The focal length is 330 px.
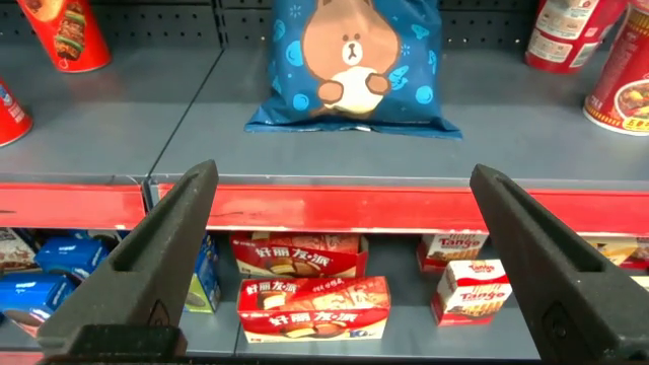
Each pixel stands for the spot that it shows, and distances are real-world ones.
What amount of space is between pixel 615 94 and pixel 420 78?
0.194 metres

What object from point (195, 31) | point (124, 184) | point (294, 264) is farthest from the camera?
point (294, 264)

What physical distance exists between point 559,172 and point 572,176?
0.010 m

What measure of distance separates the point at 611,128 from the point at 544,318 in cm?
35.3

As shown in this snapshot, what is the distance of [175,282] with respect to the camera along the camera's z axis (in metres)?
0.087

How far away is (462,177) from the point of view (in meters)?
0.284

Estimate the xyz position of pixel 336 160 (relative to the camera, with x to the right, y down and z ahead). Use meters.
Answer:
(0.011, -0.018, 0.300)

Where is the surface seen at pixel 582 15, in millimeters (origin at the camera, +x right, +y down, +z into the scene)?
(294, -188, 378)

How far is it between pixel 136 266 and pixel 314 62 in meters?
0.244

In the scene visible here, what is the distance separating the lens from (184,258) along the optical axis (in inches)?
3.62

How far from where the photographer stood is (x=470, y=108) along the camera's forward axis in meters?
0.368

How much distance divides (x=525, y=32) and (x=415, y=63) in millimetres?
291

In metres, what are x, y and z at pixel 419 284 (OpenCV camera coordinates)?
(0.184, 0.200, 0.642)

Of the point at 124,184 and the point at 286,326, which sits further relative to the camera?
the point at 286,326

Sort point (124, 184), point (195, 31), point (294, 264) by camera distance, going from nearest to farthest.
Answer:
point (124, 184)
point (195, 31)
point (294, 264)

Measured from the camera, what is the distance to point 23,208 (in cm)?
28.8

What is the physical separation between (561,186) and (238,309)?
1.455 feet

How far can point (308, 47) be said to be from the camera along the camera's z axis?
283mm

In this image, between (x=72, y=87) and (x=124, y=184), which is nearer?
(x=124, y=184)

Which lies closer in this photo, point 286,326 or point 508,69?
point 508,69

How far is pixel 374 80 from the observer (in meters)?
0.292

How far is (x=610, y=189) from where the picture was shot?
0.281 m

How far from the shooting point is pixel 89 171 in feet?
0.943
